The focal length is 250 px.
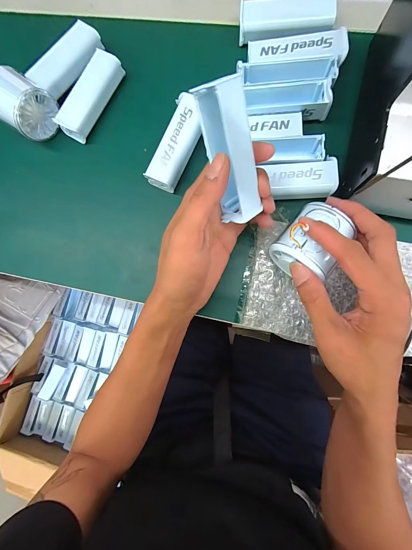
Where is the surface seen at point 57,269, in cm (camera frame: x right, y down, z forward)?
(-17.5, -0.6, 29.9)

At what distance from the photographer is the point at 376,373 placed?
193mm

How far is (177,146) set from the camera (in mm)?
275

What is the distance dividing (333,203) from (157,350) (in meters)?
0.214

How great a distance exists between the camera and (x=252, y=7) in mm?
278

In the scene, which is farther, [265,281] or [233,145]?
[265,281]

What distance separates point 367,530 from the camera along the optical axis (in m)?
0.251

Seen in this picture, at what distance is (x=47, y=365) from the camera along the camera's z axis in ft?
2.280

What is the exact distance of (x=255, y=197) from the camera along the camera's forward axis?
0.719ft

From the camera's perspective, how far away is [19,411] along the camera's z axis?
0.666 m

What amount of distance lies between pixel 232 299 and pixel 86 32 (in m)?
0.359

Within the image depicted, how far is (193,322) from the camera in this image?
0.484m

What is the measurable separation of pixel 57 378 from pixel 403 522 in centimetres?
72.9

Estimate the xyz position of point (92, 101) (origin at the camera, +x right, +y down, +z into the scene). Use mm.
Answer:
(-133, -203, 299)

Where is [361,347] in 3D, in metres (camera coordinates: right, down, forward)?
(0.115, 0.054, 0.190)

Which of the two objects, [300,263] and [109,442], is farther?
[109,442]

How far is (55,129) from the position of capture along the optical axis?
31.7cm

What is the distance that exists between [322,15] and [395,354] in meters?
0.346

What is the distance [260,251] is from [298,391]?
0.261 metres

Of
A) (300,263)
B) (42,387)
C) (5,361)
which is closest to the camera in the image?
(300,263)

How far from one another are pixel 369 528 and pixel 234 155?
1.215 feet

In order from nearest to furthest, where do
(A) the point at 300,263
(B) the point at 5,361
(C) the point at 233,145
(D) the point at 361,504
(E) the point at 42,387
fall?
(C) the point at 233,145, (A) the point at 300,263, (D) the point at 361,504, (B) the point at 5,361, (E) the point at 42,387
